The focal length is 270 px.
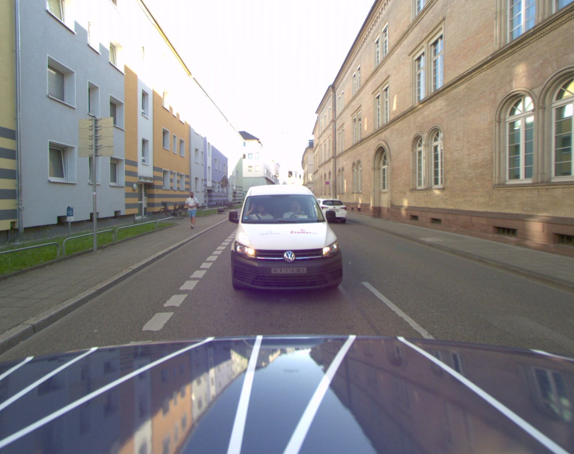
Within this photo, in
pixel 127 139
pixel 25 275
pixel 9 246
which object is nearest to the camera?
pixel 25 275

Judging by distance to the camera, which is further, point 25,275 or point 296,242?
point 25,275

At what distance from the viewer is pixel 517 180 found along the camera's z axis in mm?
9158

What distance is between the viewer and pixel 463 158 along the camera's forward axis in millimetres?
10770

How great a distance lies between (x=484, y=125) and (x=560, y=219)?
12.6 ft

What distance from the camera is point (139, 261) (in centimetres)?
661

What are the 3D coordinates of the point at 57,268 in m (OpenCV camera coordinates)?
(-5.03, 0.92, 5.66)

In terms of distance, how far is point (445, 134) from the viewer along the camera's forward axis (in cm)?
1164

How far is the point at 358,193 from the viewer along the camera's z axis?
76.7 feet

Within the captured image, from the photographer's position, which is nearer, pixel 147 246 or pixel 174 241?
pixel 147 246

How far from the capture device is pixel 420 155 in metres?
14.3

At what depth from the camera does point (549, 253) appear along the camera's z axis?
7690 millimetres

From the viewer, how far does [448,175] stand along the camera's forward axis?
38.2 feet

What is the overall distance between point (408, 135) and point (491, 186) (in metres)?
6.29

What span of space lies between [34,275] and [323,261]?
18.2ft

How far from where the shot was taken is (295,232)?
466 centimetres

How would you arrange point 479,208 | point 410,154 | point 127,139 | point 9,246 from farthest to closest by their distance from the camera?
1. point 410,154
2. point 127,139
3. point 479,208
4. point 9,246

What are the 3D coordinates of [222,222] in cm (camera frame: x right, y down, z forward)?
(-400, -28, 1655)

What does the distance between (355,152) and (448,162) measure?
42.1 ft

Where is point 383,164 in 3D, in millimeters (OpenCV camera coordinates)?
(6561, -4412, 19451)

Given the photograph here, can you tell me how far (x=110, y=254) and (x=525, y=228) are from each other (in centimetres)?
1149

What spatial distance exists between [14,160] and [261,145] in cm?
6493

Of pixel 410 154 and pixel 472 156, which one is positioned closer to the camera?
pixel 472 156
